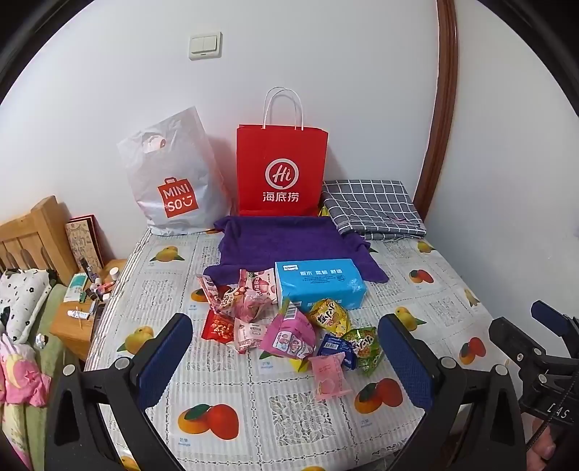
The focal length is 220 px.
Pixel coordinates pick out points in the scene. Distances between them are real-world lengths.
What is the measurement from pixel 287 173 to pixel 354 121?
0.969 feet

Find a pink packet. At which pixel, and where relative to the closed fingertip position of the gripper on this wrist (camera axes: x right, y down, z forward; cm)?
(328, 373), offset (5.9, 13.3, 13.9)

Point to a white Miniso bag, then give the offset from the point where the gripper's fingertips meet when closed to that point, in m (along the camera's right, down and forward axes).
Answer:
[174,178], offset (-0.262, -0.209, 0.330)

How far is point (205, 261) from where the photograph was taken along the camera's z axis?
485 mm

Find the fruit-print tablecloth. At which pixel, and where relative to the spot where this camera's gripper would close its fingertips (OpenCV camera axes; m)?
(217, 399), offset (-0.093, 0.168, 0.118)

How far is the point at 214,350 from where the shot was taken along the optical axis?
31.3cm

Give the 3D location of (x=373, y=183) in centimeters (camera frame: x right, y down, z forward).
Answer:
(30.5, -23.5, 70.4)

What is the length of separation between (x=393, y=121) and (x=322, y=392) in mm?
776

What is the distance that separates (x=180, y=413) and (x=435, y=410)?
30.9cm

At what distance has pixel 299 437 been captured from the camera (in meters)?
0.212

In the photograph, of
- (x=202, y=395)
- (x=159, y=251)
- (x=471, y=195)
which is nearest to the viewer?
(x=202, y=395)

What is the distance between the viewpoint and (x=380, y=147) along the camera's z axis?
0.646m

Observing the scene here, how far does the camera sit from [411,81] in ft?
1.617

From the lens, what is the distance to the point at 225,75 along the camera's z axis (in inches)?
17.52

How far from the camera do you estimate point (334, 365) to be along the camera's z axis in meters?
0.276

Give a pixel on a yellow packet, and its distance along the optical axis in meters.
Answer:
(329, 315), 0.340 meters

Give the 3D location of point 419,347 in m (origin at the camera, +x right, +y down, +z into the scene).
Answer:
(0.056, 0.040, 0.074)

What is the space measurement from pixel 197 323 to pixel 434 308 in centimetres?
48.5

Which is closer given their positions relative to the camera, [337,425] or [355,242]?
[337,425]

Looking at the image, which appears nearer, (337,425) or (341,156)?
(337,425)

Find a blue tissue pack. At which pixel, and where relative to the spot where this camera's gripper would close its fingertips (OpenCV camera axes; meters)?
(318, 284), offset (0.057, 0.021, 0.239)

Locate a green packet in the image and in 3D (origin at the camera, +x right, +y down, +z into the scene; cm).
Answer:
[364,348], at (11.7, 14.3, 29.4)

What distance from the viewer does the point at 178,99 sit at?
0.457 metres
